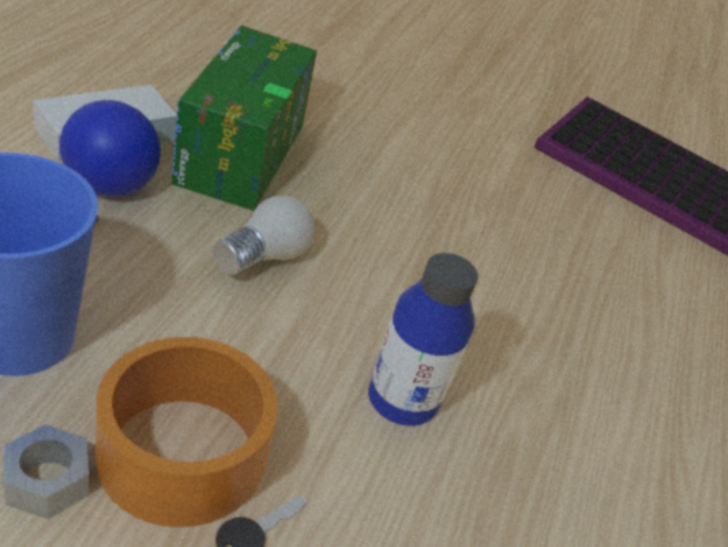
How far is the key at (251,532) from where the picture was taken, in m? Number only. 0.444
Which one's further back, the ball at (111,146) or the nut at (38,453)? ball
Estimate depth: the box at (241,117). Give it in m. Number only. 0.600
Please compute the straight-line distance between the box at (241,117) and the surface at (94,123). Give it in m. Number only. 0.096
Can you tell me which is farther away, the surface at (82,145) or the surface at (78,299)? surface at (82,145)
